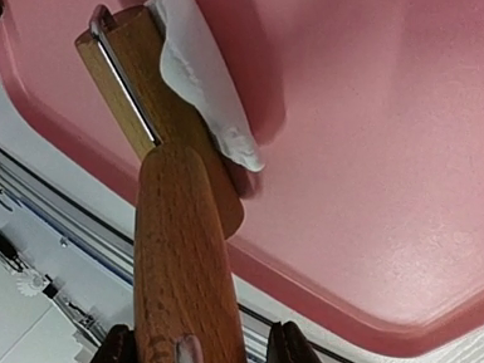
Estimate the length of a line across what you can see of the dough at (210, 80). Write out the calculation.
True span ≈ 1.9 cm
Opposite edges: (178, 95), (229, 73)
Apparent span = √((229 - 178)² + (95 - 73)²) = 56 px
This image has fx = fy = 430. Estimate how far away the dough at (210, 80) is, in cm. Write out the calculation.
Distance from the camera = focal length × true span / apparent span = 430 × 1.9 / 56 = 14.6 cm
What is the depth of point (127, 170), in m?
0.262
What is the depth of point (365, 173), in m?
0.149
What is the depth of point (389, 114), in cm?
12.8
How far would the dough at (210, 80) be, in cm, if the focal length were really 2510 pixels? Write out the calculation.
Distance from the camera = focal length × true span / apparent span = 2510 × 1.9 / 56 = 85.2 cm
